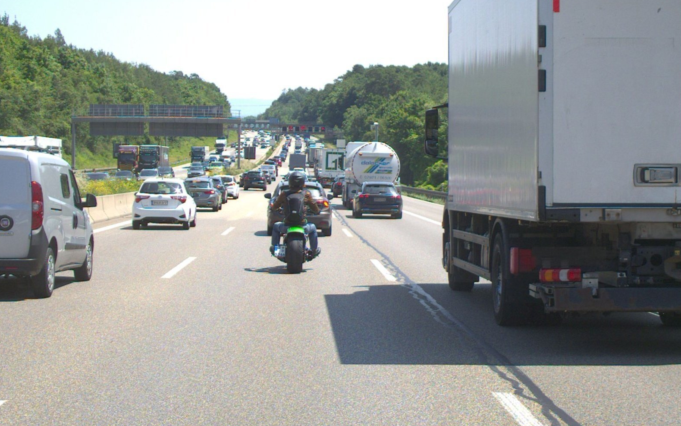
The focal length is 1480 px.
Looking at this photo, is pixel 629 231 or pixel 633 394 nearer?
pixel 633 394

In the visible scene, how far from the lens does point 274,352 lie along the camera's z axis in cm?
1303

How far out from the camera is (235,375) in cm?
1159

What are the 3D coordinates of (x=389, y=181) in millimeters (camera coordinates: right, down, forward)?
(1925, -1215, 58121)

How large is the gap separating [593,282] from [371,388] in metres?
2.33

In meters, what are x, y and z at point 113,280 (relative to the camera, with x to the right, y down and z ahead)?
(-3.33, 0.98, 21.60)

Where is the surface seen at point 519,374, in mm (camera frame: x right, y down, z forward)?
(1440, 1289, 11911)

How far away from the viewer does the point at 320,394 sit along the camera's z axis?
10.6 metres

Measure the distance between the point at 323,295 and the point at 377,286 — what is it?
2.03 m

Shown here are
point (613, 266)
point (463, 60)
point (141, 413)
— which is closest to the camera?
point (141, 413)

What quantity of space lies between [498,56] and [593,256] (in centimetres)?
443

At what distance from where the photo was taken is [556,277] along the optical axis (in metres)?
14.1

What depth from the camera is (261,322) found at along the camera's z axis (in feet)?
51.5

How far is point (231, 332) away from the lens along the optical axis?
1470 cm

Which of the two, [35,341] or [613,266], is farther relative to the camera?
[35,341]

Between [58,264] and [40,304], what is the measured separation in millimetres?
1018

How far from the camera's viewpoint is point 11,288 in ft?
57.1

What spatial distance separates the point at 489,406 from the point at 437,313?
7.05m

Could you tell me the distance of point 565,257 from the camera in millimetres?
14232

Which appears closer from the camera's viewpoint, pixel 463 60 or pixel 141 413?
pixel 141 413

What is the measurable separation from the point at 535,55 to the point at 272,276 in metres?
10.2

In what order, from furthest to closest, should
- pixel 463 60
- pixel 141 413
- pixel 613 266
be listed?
pixel 463 60 > pixel 613 266 > pixel 141 413

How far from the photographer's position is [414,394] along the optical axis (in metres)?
10.6
